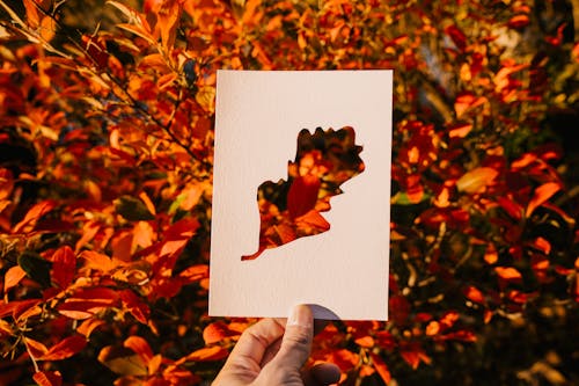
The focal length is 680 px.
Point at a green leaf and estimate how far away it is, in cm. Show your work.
Pixel: (132, 209)
Opposite edges: (115, 201), (153, 218)
Span in pixels = √((153 − 115)² + (218 − 201)²) = 42 px
True span ≈ 3.8 cm
Depth = focal length × true span ÷ span in pixels = 680 × 3.8 ÷ 42 = 61.5 cm
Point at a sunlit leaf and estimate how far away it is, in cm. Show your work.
Pixel: (123, 361)
Opposite edges: (100, 352), (147, 371)
Span in pixels = √((147 − 100)² + (371 − 352)²) = 51 px
True span ≈ 4.7 cm
Depth = focal length × true span ÷ span in pixels = 680 × 4.7 ÷ 51 = 62.7 cm
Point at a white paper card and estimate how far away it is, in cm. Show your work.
Pixel: (266, 158)
Opposite edges: (301, 72), (301, 301)
Span in pixels = 301 − 72 = 229 px
True span ≈ 18.7 cm
Depth = focal length × true span ÷ span in pixels = 680 × 18.7 ÷ 229 = 55.5 cm
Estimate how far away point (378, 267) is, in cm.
55.1
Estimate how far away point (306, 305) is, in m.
0.554
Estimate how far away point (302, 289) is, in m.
0.556
